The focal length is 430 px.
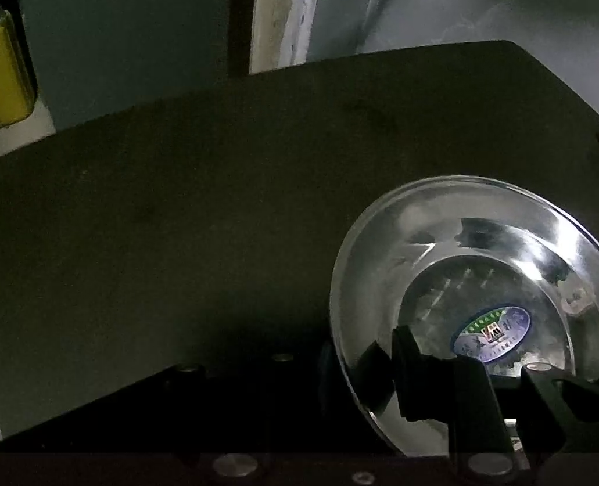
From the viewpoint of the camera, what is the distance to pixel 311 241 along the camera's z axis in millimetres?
207

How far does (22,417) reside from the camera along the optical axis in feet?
0.47

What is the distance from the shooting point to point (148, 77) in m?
0.88

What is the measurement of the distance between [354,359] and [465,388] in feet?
0.20

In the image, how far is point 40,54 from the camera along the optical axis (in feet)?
2.29

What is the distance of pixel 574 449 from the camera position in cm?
5.6

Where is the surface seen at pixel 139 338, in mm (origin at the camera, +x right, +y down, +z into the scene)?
(-68, 40, 171)

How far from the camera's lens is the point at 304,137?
0.808 ft

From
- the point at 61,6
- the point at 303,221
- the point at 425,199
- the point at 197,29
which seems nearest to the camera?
the point at 425,199

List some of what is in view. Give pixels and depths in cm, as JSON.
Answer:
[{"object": "plate", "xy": [487, 254], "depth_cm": 19.1}]

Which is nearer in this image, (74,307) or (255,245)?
(74,307)

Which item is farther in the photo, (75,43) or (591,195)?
(75,43)

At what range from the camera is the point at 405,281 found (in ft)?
0.60

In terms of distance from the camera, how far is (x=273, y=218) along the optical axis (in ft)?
0.70

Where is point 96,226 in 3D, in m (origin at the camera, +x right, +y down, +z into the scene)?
(-0.101, -0.008, 0.198)

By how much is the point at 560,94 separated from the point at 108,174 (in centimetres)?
37.2

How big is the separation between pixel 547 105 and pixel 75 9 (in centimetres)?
80.1

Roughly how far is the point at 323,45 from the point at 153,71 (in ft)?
1.54
